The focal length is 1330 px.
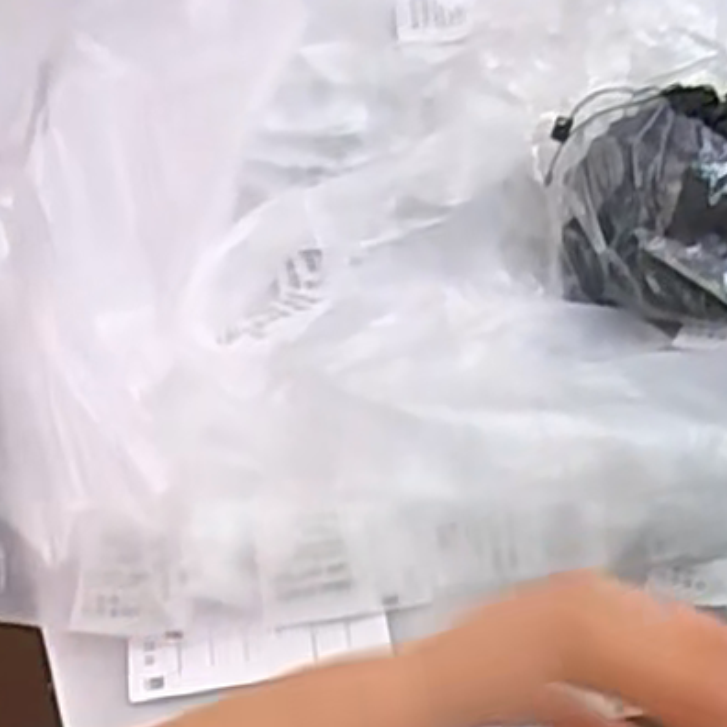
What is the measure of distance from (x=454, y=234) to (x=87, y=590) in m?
0.185

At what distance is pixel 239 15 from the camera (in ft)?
1.909

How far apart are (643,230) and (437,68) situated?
0.560ft

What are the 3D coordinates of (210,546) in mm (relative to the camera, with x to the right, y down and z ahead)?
(-51, 61, 446)

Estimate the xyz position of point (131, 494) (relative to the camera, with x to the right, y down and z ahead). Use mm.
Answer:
(-79, 45, 450)

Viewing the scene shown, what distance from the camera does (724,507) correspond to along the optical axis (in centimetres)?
42.2

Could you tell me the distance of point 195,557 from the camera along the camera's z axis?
448mm

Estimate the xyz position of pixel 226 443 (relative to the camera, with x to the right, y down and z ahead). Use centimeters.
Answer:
(-4.5, 2.6, 43.6)

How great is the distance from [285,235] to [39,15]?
19.31 inches

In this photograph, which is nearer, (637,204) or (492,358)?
(492,358)

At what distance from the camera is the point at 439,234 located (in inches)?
19.42

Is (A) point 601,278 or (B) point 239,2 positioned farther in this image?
(B) point 239,2

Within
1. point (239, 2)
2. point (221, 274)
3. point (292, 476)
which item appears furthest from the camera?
point (239, 2)

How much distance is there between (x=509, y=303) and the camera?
0.487 metres

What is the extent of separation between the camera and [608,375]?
0.448m

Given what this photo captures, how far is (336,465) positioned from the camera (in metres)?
0.424

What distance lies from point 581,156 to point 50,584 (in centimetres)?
27.1

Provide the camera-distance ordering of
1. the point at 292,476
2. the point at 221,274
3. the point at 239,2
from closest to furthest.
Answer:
the point at 292,476
the point at 221,274
the point at 239,2

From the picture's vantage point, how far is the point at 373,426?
416 millimetres

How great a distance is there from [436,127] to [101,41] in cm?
14.9

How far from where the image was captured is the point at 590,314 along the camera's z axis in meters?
0.516

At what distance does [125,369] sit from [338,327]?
7.5cm

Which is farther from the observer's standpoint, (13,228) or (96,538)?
(13,228)
